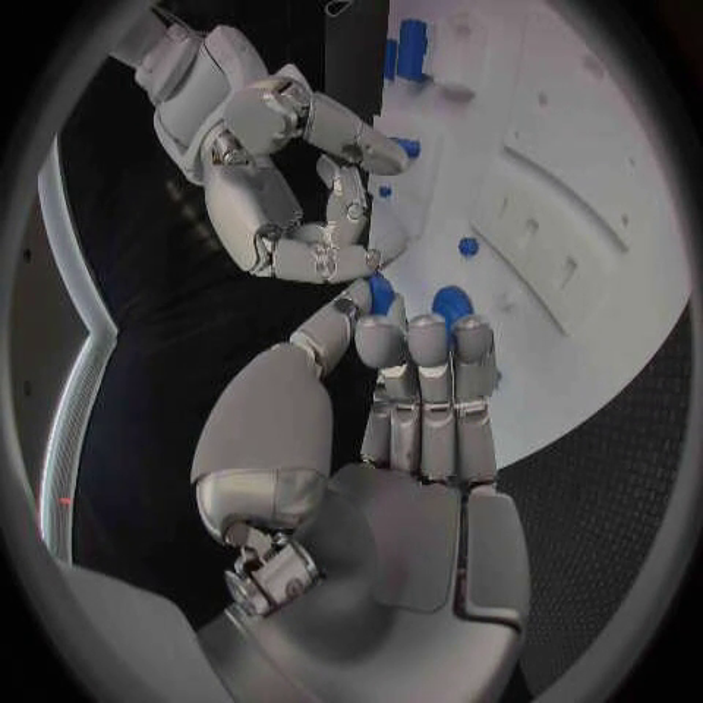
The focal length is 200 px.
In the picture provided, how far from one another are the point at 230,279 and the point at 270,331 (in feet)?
1.971

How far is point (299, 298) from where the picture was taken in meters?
1.205

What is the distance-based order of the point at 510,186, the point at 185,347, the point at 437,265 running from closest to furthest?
the point at 510,186 → the point at 437,265 → the point at 185,347

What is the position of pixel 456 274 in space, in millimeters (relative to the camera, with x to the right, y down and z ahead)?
(110, -67, 196)

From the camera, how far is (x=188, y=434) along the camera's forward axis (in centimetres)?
65.1

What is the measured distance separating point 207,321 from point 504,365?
141.1cm

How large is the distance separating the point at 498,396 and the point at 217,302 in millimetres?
1495

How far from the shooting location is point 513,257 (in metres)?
0.122

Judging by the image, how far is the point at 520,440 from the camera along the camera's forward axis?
0.496 feet

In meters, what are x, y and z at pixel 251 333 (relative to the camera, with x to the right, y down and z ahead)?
(-0.582, -0.077, 1.009)

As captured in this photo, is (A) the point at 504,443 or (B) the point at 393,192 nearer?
(A) the point at 504,443

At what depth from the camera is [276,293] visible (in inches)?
47.98

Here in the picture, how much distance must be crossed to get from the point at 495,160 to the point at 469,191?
0.122ft

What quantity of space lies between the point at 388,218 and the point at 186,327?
1.355 m

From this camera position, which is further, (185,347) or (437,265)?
(185,347)

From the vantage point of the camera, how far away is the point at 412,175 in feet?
0.642

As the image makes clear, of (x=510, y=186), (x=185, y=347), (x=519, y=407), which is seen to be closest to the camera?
(x=510, y=186)

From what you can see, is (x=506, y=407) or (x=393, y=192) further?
(x=393, y=192)

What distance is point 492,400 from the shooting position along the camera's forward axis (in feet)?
0.615

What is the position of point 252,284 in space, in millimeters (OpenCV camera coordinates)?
(-732, -371, 1264)

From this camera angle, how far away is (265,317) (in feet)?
3.564

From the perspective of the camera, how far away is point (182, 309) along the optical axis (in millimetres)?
1091

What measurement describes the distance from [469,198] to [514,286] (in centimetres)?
7.8
